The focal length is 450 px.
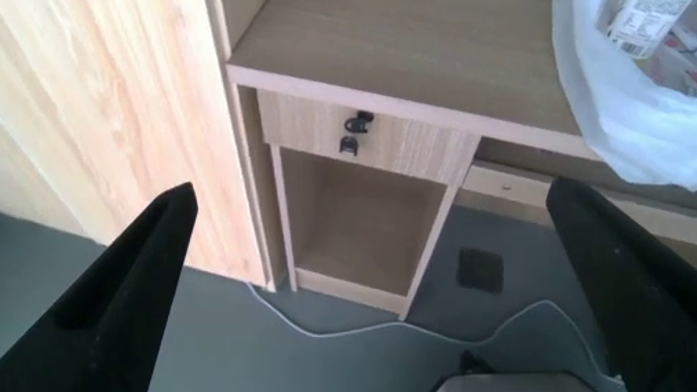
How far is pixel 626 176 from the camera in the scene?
1.636 feet

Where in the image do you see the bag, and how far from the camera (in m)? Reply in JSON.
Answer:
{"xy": [659, 138], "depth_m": 0.446}

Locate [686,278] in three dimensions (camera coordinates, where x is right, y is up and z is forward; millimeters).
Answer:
(66, -16, 91)

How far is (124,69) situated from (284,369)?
71.4 cm

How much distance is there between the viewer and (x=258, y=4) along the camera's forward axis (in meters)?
0.601

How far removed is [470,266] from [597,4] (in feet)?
2.500

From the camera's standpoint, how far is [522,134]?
0.518 metres

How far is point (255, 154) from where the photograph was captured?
701 mm

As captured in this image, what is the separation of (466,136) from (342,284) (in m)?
0.561

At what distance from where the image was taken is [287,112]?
1.941ft

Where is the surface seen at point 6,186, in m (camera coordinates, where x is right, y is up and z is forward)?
(-0.761, 0.022, 0.970)

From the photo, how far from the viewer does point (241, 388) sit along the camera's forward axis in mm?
973

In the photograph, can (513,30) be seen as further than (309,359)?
No

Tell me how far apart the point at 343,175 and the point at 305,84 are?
25.63 inches

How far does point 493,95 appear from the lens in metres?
0.537

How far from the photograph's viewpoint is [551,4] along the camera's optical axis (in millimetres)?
660

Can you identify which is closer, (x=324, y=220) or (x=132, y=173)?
(x=132, y=173)
